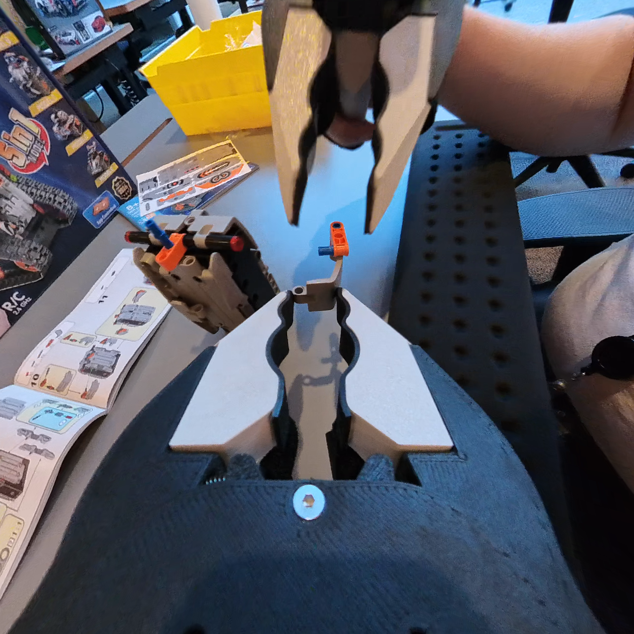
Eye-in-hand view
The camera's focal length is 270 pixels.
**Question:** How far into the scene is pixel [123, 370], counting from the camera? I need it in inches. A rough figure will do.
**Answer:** Estimated at 9in.

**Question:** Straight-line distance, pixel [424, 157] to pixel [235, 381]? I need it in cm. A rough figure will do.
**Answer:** It's about 33cm.

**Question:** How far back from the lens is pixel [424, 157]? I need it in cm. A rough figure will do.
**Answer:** Estimated at 30cm.

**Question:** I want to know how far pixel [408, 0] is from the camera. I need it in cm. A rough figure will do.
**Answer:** The depth is 13cm.

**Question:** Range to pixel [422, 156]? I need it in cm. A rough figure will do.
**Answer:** Maybe 30cm.

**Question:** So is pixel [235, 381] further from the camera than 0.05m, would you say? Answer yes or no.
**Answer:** yes

